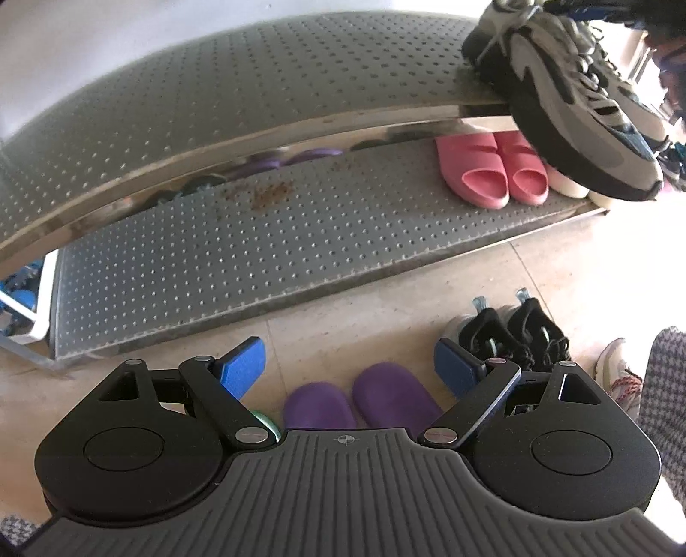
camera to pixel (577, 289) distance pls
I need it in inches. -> about 20 in
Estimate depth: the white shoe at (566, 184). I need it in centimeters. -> about 53 cm
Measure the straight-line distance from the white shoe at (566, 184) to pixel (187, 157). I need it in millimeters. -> about 665 mm
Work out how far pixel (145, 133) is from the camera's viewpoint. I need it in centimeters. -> about 21 cm
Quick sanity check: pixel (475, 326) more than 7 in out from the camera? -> yes
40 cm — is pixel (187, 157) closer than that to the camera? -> yes
